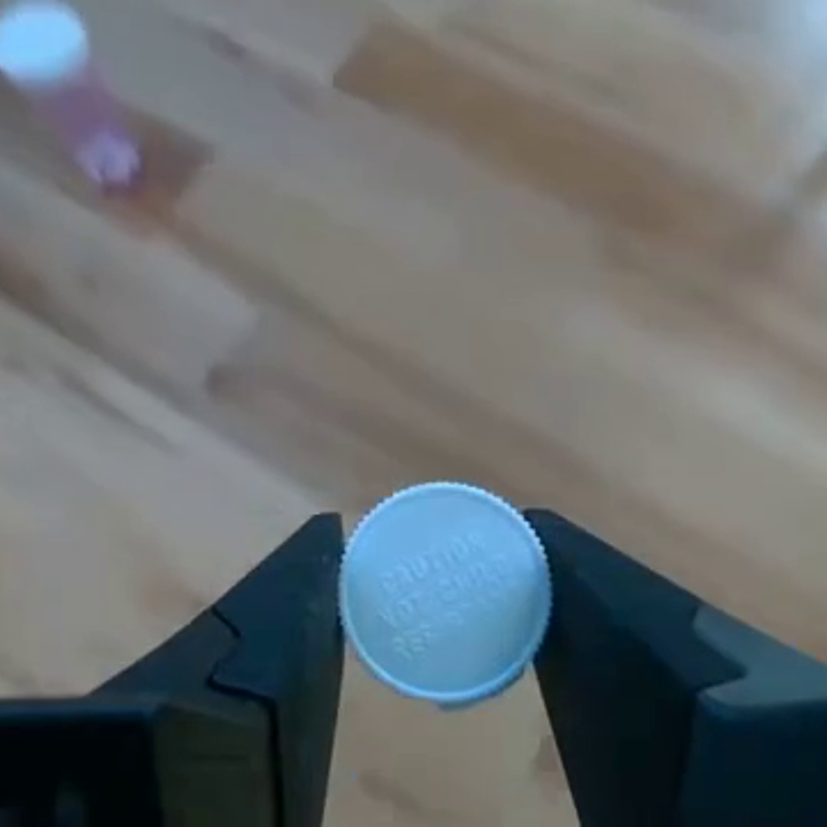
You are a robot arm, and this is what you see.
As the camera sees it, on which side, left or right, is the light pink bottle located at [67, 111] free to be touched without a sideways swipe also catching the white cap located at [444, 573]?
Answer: left
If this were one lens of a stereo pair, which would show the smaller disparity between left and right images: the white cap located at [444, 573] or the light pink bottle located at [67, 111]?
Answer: the light pink bottle
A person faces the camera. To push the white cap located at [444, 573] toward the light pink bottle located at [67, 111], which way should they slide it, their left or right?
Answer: right
